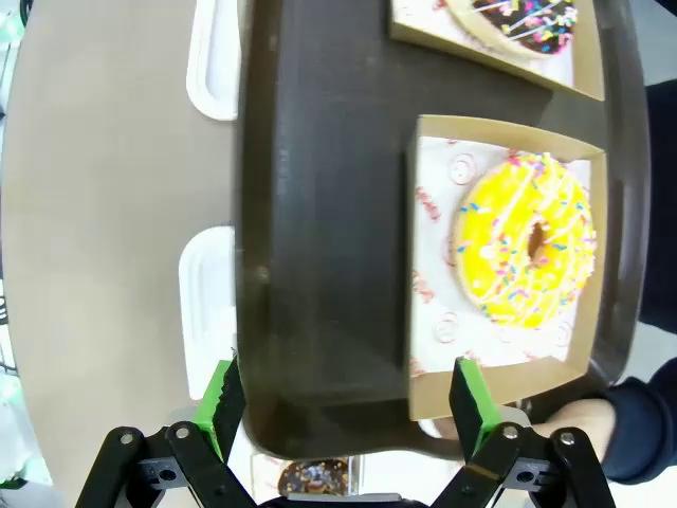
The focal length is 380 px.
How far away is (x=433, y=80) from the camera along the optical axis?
0.726 ft

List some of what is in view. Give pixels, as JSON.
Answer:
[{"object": "dark tray", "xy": [318, 213]}, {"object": "yellow donut", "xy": [525, 255]}]

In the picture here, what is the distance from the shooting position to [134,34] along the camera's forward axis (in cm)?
33.4

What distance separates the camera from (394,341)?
0.24 metres

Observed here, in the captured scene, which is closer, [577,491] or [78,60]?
[577,491]

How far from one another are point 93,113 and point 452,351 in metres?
0.42

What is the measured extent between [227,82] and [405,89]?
0.22 m

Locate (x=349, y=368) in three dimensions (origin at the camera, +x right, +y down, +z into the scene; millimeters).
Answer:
(7, 66, 233)

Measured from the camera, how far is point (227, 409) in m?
0.12

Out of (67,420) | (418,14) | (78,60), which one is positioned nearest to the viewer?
(418,14)

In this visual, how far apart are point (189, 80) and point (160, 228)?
6.06 inches

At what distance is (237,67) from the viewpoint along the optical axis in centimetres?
35.1

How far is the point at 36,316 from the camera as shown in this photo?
0.35 meters

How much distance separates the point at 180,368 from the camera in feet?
1.28

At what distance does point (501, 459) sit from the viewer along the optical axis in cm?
8.0

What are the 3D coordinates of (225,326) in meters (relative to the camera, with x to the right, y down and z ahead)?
(-0.118, 0.067, 0.387)

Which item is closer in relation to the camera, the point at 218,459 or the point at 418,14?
the point at 218,459

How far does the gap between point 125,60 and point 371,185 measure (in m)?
0.33
